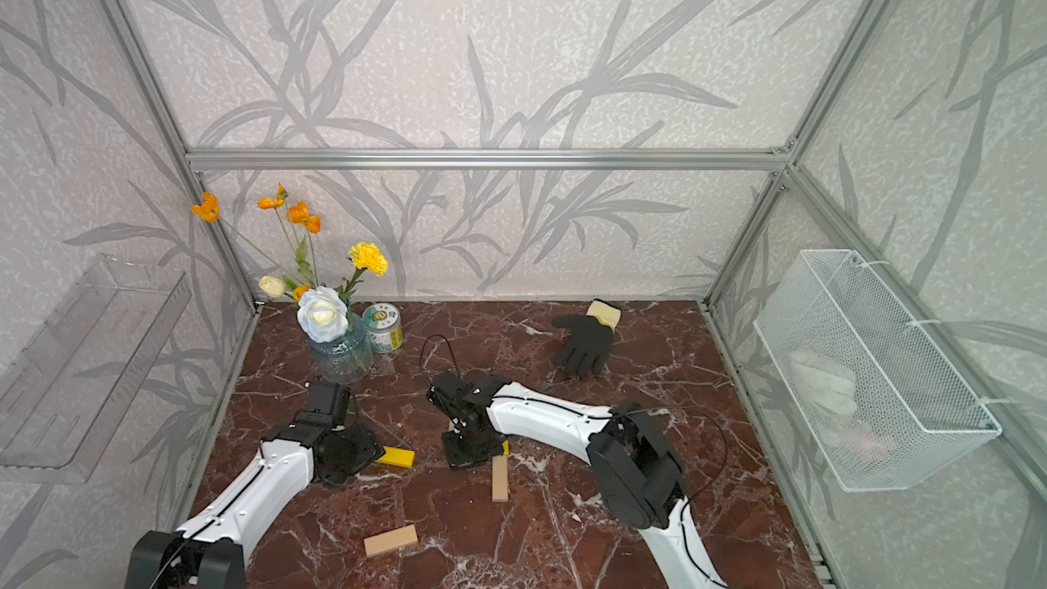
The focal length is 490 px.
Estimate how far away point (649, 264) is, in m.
1.204
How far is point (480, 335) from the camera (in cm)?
116.9
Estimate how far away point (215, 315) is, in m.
1.126
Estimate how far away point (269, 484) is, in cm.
53.3
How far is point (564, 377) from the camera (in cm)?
109.1
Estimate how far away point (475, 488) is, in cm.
92.2
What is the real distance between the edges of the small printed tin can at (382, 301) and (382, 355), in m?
0.123
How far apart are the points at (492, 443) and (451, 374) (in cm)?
16.5
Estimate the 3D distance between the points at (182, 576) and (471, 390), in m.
0.422
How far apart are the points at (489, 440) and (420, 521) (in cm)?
21.0
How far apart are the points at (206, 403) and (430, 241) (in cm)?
62.5
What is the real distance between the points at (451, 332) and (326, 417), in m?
0.524
